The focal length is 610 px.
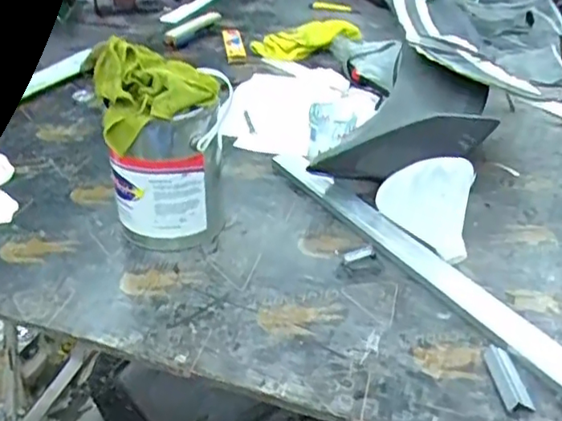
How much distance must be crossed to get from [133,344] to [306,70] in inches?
40.65

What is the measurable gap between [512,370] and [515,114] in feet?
2.383

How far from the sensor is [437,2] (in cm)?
216.7

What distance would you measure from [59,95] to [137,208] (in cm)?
67.5

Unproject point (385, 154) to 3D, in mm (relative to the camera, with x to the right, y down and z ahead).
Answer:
(176, -95, 1026)

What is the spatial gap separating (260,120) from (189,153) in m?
0.479

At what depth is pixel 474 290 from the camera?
0.845 metres

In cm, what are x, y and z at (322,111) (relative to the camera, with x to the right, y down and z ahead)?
(7.6, -18.3, 112.3)

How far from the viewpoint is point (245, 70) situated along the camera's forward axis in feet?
5.280

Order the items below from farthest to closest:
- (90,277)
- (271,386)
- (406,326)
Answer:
(90,277) → (406,326) → (271,386)

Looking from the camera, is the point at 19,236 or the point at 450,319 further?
the point at 19,236

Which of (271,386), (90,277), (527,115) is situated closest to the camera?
(271,386)

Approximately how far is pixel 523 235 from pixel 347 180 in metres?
0.292

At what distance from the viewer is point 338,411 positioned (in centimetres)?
66.5

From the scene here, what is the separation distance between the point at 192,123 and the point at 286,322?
0.293 metres

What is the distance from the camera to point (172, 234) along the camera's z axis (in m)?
0.901

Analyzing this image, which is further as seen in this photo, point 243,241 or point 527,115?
point 527,115

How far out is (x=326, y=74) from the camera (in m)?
1.549

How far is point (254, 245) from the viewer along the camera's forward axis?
925 mm

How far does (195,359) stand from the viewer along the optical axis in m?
0.724

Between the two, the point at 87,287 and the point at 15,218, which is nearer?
the point at 87,287

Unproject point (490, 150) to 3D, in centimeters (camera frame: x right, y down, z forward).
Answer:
(41.7, -12.0, 120.9)

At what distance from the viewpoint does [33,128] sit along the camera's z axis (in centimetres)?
124.7
